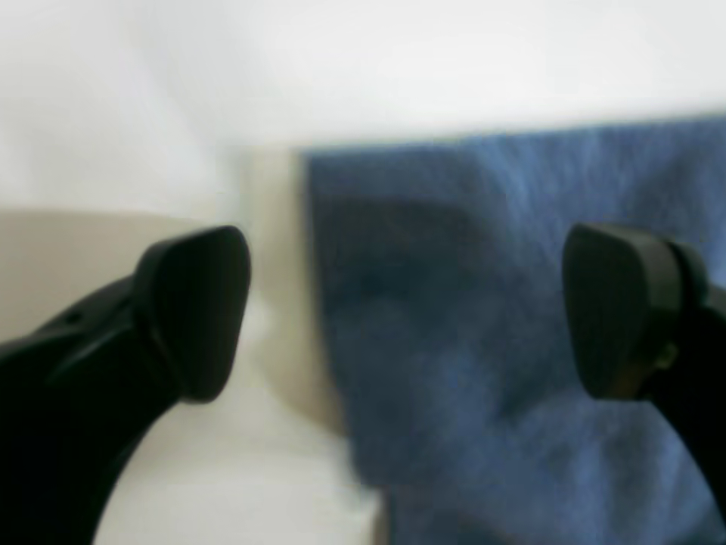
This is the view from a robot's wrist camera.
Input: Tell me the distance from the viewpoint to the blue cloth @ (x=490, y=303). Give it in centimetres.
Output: About 13.9 centimetres from the camera.
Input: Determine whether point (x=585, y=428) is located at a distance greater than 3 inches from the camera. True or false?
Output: True.
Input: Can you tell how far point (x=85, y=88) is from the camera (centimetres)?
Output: I'd estimate 14.1 centimetres.
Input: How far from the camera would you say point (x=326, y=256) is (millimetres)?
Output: Point (x=326, y=256) sits about 140 millimetres away.
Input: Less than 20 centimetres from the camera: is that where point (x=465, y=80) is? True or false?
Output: True.
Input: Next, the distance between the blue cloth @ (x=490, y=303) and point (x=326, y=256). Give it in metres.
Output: Around 0.058 metres, point to point.
